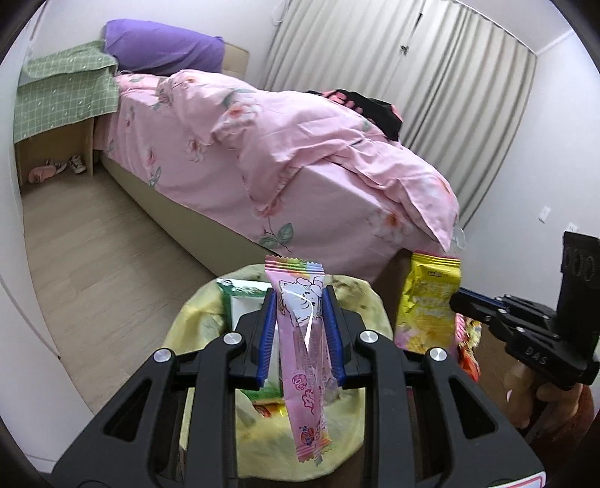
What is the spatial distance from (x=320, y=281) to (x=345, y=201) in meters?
0.411

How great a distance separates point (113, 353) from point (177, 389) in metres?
0.730

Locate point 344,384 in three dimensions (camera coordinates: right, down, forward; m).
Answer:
(0.016, 0.047, 0.064)

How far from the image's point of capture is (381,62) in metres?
1.634

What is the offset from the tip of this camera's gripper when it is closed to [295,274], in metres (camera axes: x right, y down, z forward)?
(-0.001, -0.015, 0.001)

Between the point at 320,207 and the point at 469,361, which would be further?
the point at 320,207

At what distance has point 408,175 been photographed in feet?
1.505

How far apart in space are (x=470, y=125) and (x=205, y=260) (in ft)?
7.778

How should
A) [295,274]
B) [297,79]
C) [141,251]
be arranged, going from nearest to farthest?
[295,274]
[141,251]
[297,79]

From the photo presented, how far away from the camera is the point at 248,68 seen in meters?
1.990

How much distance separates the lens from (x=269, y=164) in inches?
19.26

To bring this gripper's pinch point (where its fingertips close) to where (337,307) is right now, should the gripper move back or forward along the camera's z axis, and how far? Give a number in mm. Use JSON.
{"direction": "back", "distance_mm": 32}

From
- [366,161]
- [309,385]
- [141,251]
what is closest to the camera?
[309,385]

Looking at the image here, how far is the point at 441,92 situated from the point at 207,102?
83.63 inches

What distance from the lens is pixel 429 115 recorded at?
5.427 feet

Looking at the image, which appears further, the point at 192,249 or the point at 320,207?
the point at 192,249

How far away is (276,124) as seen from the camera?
0.469 metres

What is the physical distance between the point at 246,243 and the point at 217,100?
1.380ft

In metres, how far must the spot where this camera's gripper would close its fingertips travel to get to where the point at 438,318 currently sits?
0.135

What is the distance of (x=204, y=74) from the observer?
582 millimetres

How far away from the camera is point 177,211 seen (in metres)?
0.800

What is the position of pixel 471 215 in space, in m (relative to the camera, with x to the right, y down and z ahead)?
(1.726, -0.241, 1.794)

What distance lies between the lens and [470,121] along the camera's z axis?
4.847 ft

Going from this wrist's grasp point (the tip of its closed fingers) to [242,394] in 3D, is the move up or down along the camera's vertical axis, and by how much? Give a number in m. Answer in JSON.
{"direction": "down", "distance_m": 0.103}

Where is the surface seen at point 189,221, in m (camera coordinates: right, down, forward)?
(-0.400, -0.068, 0.787)

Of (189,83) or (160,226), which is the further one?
(160,226)

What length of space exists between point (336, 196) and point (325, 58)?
7.284 ft
